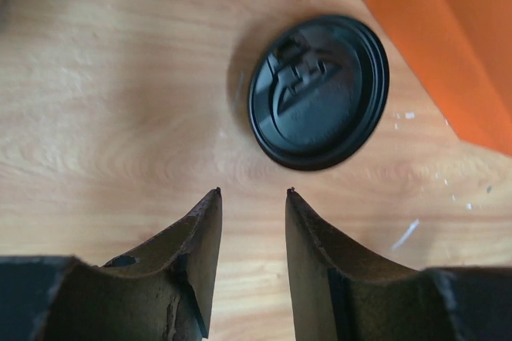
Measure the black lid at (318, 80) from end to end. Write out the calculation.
Physical span ≈ 9.0 cm
Edges: (318, 17), (318, 169)
Apparent span = 169 - 17 = 152 px
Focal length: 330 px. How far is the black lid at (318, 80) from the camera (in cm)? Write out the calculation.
Depth = focal length * physical span / apparent span = 330 * 9.0 / 152 = 19.5 cm
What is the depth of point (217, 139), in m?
0.197
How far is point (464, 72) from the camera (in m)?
0.189
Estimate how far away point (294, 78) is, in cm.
19.4
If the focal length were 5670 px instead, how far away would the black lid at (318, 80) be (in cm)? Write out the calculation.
Depth = focal length * physical span / apparent span = 5670 * 9.0 / 152 = 335.7 cm
